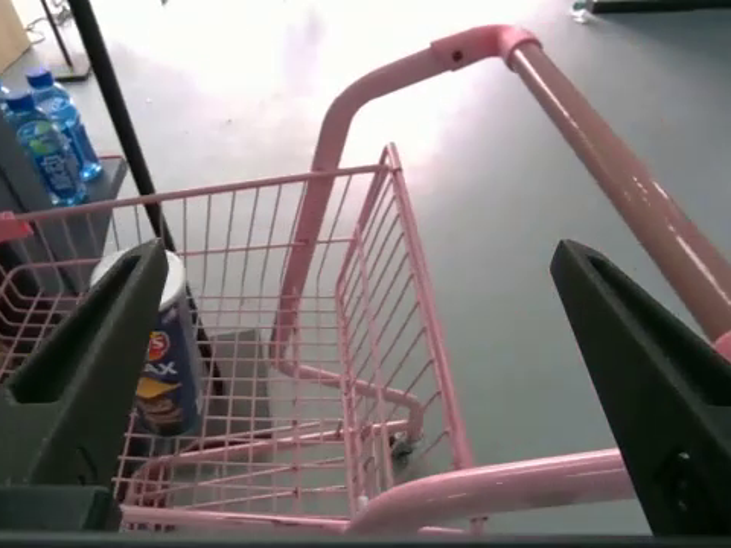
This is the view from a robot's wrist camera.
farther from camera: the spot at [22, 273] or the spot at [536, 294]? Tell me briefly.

The spot at [536, 294] is further away.

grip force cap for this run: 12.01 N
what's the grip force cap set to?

12.01 N

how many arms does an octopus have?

Eight

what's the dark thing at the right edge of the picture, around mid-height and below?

It's one of the gripper's fingers.

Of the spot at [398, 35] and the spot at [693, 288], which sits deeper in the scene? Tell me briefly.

The spot at [398, 35] is the more distant one.

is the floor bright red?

No, the floor is grey.

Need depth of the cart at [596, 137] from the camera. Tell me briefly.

Looks like 1.0 feet.

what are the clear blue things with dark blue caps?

They're plastic drink bottles.

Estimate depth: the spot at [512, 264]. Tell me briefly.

Estimated at 5.0 feet.

